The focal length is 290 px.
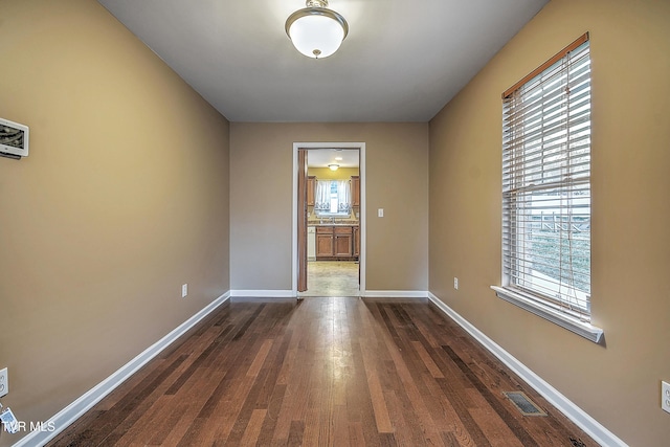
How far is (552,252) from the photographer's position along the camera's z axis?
5.70ft

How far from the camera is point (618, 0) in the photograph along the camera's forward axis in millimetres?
1312

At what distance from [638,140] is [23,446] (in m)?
3.03

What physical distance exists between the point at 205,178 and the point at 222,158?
568 millimetres

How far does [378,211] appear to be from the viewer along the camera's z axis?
3.90 metres

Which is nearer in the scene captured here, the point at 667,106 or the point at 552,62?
the point at 667,106

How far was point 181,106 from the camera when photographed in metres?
2.67

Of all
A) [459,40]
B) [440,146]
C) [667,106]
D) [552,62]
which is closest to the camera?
[667,106]

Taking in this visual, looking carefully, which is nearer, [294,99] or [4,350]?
[4,350]

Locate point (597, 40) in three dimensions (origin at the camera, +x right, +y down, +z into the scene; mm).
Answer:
(1287, -899, 1413)

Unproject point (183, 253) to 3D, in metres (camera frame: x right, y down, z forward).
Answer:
(-1.42, 0.29, 2.71)

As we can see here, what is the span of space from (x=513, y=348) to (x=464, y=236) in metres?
1.10

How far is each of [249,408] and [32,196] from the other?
60.6 inches

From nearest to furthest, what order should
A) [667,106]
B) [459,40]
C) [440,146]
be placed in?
[667,106] → [459,40] → [440,146]

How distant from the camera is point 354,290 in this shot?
14.1 feet

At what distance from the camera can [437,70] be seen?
8.23ft

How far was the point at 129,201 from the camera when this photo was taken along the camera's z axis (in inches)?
78.4

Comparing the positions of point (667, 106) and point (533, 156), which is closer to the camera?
point (667, 106)

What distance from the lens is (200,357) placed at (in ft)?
7.38

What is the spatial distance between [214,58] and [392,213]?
2.65 metres

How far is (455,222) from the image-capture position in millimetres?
3043

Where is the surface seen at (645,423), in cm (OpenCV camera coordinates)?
(130, 83, 120)

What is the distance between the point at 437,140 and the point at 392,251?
1533mm
